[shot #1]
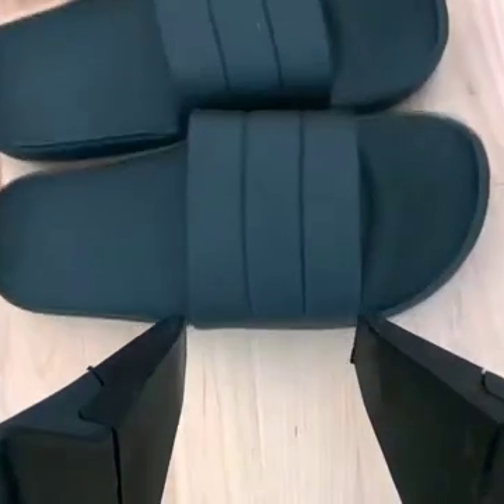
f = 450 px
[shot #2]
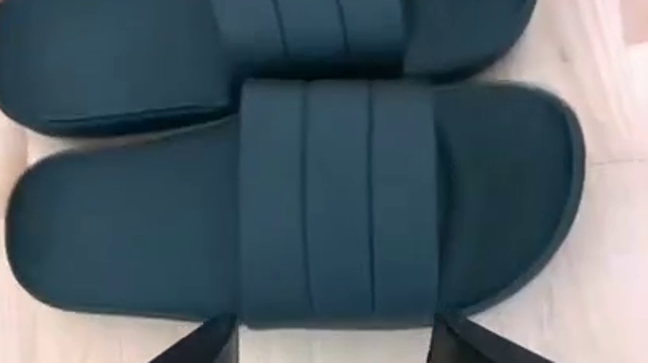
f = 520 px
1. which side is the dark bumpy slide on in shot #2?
left
